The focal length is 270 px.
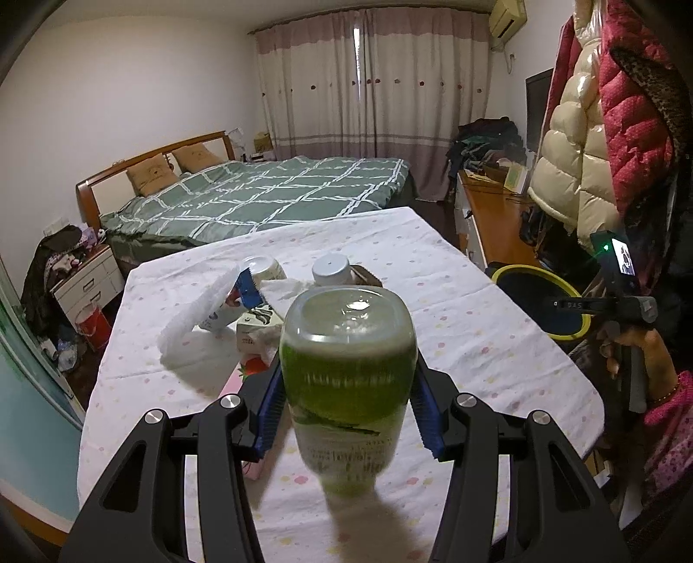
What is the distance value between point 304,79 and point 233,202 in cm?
237.3

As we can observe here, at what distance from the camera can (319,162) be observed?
2.229 m

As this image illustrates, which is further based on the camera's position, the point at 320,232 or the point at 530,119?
the point at 530,119

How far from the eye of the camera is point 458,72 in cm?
206.5

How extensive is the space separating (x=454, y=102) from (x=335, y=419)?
3274mm

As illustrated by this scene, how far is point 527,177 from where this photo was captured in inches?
53.16

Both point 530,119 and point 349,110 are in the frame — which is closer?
point 530,119

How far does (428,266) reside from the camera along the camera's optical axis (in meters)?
0.428

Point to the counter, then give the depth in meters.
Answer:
(498, 347), 0.275 meters

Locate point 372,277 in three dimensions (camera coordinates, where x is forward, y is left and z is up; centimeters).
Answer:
(30.6, -3.3, 0.9)

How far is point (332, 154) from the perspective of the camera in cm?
306.1

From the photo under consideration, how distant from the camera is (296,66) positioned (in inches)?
98.12

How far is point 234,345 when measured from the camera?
30.3cm

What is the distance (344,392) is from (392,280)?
32.6 centimetres

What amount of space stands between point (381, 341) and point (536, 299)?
1.987 ft

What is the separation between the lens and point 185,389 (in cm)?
24.7

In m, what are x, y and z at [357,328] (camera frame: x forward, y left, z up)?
(0.092, -0.005, -0.015)

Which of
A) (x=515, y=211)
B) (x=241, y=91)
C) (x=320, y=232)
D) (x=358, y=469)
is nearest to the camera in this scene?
(x=358, y=469)
